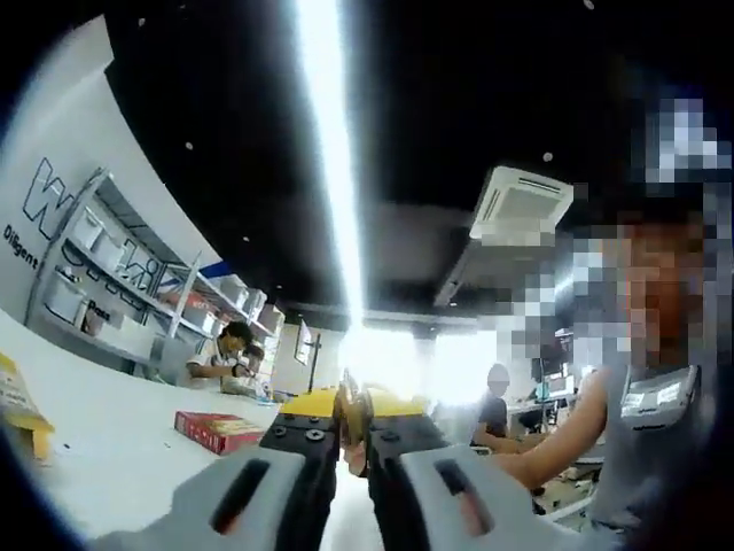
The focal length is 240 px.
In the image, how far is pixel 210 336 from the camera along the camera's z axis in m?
2.529

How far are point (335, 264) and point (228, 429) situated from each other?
3.137 meters

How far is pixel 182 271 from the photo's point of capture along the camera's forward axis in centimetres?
218.5

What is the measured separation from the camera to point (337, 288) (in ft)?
13.853

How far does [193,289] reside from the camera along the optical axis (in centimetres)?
271.9

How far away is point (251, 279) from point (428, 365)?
13.071 feet

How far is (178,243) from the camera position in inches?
96.09

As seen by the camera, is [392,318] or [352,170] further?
[392,318]

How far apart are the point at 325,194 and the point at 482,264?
89.37 inches

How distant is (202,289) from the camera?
2679 millimetres

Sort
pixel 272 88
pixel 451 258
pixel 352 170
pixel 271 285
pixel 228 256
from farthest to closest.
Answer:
pixel 271 285 → pixel 228 256 → pixel 451 258 → pixel 352 170 → pixel 272 88

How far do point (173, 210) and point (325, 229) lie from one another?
1.984 metres

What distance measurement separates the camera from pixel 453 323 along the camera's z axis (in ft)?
16.382

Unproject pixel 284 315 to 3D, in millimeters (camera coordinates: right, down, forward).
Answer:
(-1728, 831, 5266)

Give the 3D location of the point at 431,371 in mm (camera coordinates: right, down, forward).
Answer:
(1489, 1960, 4703)

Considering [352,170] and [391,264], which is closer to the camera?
[352,170]

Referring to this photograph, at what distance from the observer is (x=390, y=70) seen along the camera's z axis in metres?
1.128
